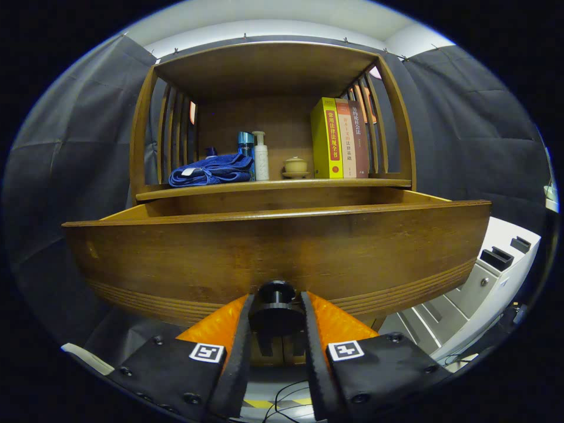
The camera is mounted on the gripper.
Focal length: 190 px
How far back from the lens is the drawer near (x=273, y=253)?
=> 0.146m
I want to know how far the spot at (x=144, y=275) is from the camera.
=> 0.147m
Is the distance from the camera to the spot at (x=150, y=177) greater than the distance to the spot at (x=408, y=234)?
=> Yes
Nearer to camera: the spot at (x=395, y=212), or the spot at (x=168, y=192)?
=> The spot at (x=395, y=212)
